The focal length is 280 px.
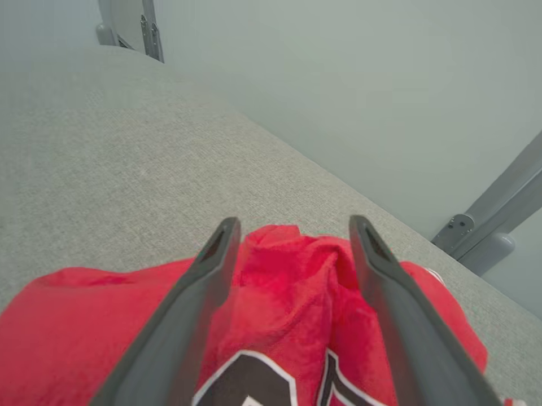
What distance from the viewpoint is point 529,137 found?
0.349m

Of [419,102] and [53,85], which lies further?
[419,102]

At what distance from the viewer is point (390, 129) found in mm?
482

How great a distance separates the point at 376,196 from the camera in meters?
0.570

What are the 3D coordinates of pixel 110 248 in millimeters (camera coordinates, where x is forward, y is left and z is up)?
(190, 107, -31)

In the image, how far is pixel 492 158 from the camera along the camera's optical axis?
15.45 inches

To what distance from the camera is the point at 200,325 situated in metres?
0.072

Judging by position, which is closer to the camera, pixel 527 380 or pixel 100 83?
pixel 527 380

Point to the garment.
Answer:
(289, 282)

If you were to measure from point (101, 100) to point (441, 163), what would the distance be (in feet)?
1.621

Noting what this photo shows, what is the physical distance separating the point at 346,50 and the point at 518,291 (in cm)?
52.1

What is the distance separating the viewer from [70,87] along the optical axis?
0.324 metres

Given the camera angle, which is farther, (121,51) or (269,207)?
(121,51)

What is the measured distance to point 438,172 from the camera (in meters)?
0.458

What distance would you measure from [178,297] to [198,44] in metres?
0.831

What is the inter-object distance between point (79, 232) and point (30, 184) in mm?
69

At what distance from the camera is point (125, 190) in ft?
0.742

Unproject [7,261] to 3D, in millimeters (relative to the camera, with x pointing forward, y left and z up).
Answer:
(175, 166, -37)
